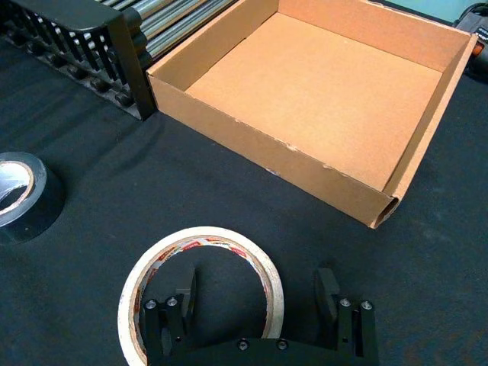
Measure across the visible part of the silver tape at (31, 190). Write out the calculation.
True size ≈ 5.7 cm
Opposite edges: (32, 155), (32, 238)
Apparent size = 238 − 155 = 83 px
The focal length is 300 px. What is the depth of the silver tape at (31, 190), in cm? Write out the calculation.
Depth = focal length × true size ÷ apparent size = 300 × 5.7 ÷ 83 = 20.6 cm
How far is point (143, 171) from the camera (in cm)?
22.7
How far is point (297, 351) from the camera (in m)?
0.113
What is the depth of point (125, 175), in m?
0.225
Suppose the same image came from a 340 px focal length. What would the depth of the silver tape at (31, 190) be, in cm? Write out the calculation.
Depth = focal length × true size ÷ apparent size = 340 × 5.7 ÷ 83 = 23.3 cm
